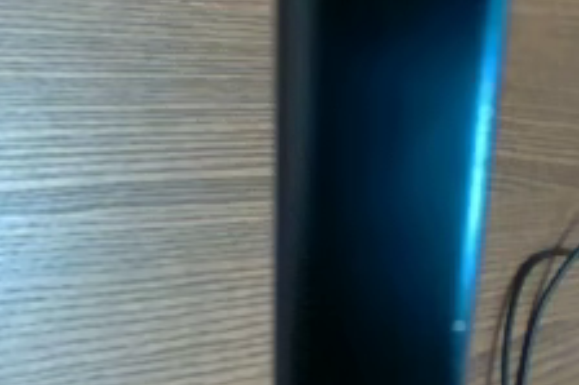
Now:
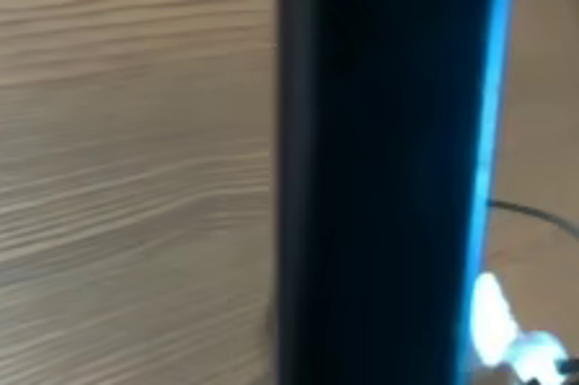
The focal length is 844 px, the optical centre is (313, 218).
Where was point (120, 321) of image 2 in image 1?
hidden
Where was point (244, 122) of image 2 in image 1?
[532, 86]
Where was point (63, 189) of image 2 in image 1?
hidden
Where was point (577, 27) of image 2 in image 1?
out of view
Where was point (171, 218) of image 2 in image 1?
hidden
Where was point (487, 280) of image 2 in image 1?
out of view
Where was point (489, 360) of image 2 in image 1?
out of view
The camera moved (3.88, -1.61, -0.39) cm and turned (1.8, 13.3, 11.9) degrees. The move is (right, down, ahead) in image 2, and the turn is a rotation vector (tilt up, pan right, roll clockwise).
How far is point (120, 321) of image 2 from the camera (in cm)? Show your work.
Match in image 1: hidden, so can't triangulate
Estimated depth ≈ 42.7 cm
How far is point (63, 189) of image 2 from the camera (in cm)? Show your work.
Match in image 1: hidden, so can't triangulate
Estimated depth ≈ 42.0 cm
